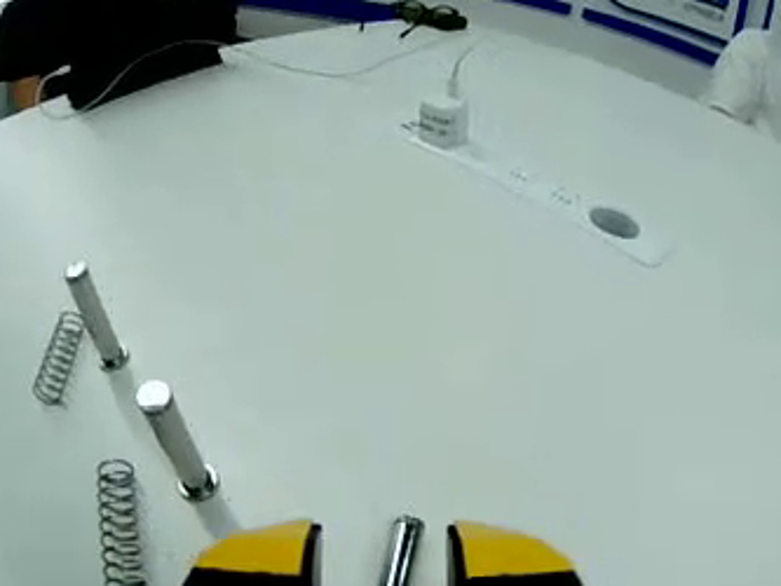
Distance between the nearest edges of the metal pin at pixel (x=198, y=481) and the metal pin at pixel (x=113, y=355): 0.07 m
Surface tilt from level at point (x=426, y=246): 0°
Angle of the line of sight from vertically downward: 50°
